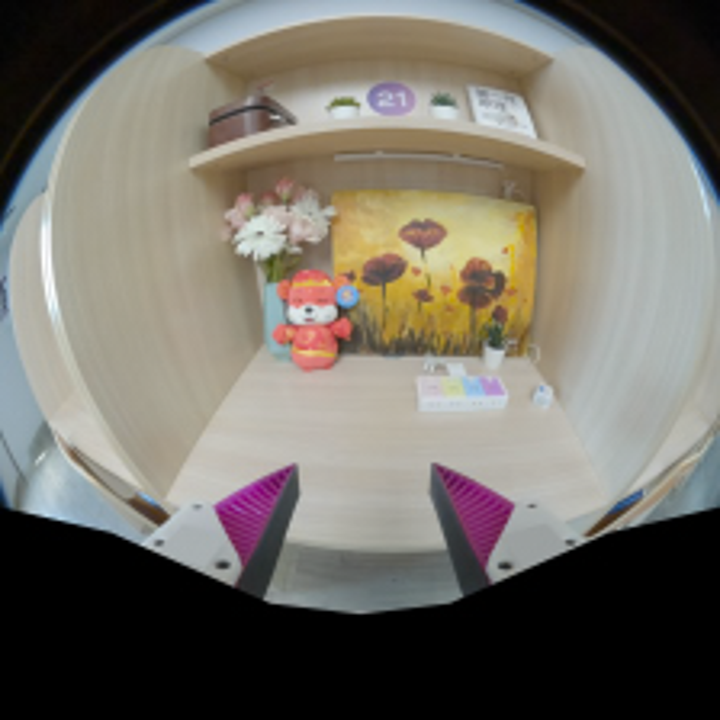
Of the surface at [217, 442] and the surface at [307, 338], the surface at [307, 338] is higher.
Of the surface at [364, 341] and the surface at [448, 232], the surface at [448, 232] is higher.
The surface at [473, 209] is 14.2 in above the work surface.
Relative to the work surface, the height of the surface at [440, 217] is 13.1 in.
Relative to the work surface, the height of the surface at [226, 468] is 0.0 in.
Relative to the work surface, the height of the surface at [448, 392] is 1.4 in.
